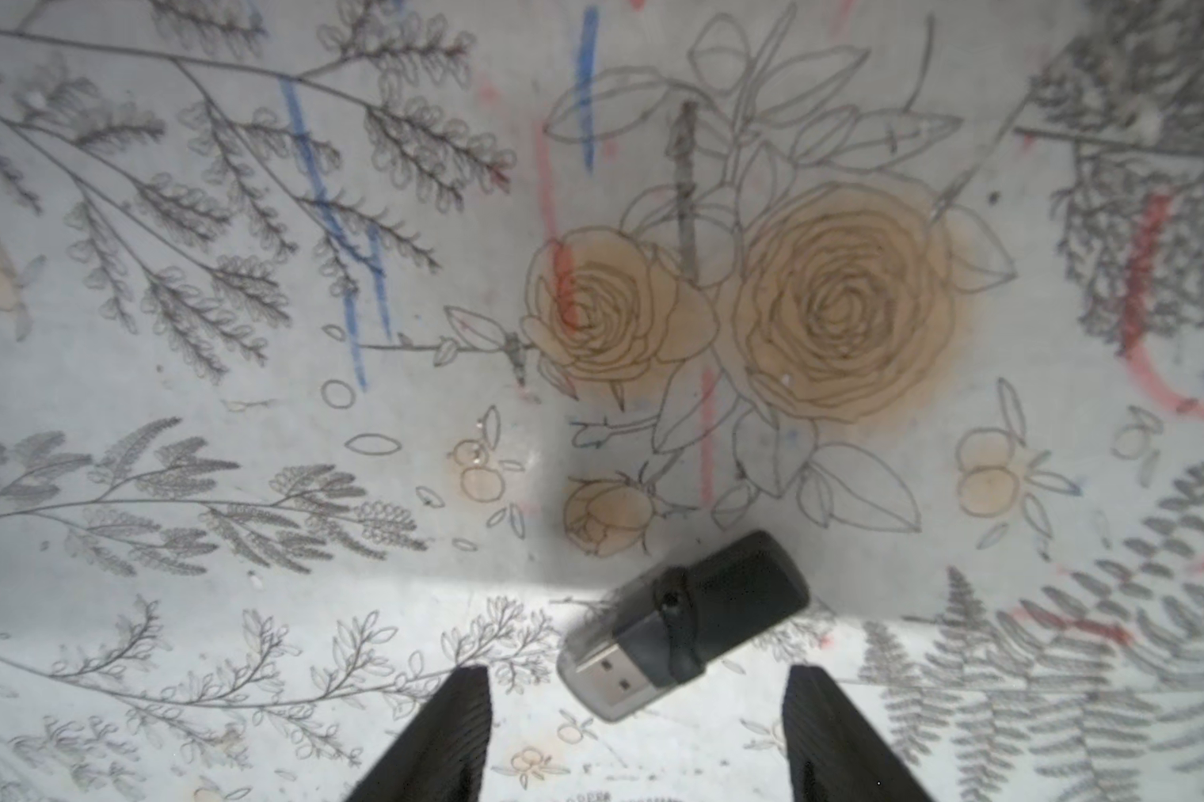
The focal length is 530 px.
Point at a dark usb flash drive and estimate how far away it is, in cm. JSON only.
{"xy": [710, 604], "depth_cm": 10.5}
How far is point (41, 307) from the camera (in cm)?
10.5
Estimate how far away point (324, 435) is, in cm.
10.9
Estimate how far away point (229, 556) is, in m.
0.121
